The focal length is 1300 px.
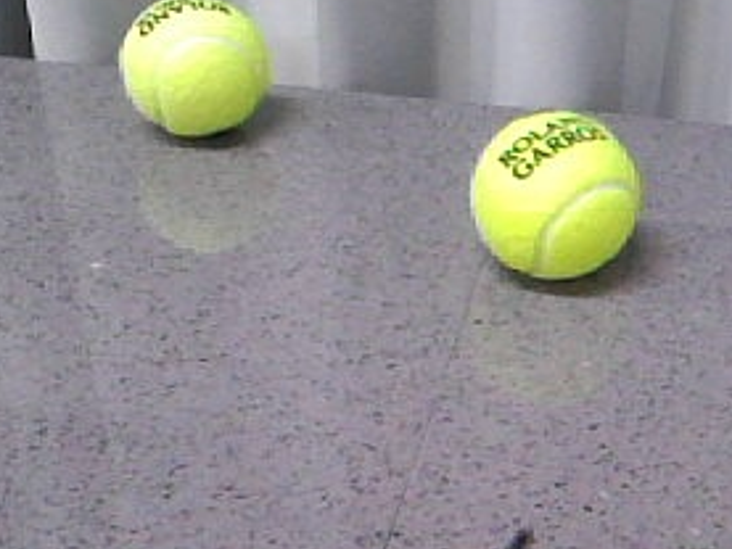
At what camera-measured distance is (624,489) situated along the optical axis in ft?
1.36

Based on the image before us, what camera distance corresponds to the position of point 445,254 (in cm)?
54.8

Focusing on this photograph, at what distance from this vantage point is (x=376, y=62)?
71.0 cm

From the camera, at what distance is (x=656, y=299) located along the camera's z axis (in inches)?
20.24

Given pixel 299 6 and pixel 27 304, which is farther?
pixel 299 6

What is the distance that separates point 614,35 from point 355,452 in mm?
329

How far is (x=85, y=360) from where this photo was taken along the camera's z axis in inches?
19.17

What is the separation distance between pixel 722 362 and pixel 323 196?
0.20m

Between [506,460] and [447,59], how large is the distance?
0.34 m

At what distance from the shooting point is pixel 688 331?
495 mm

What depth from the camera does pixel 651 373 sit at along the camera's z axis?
47.1 centimetres

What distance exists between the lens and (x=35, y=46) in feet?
2.46

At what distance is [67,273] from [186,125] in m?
0.12

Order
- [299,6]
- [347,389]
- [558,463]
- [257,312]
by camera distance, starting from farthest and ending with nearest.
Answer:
[299,6] → [257,312] → [347,389] → [558,463]

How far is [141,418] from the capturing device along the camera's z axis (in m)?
0.46

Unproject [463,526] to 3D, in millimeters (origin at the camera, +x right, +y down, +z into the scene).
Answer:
(30, 79, 403)

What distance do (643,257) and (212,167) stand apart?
209mm

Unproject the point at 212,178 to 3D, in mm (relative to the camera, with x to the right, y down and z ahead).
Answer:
(-70, -44, 611)

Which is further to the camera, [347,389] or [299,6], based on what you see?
[299,6]

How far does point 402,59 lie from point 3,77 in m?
0.21

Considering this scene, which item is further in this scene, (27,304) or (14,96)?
(14,96)

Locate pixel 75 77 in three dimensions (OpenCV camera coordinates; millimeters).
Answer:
(-153, -104, 713)

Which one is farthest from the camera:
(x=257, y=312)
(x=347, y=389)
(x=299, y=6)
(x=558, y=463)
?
(x=299, y=6)
